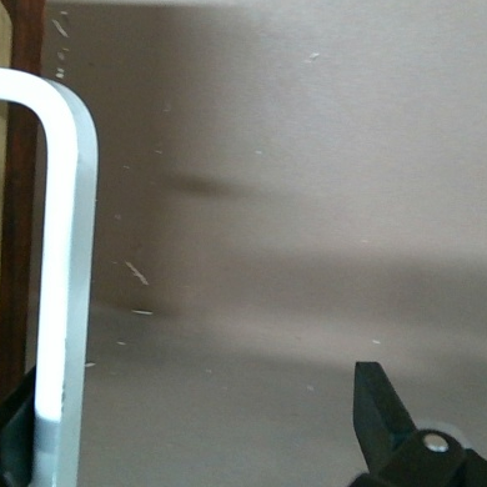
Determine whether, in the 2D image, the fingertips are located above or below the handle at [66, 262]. Below
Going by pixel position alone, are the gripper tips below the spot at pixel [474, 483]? No
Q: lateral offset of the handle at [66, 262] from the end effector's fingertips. Left 0.029 m
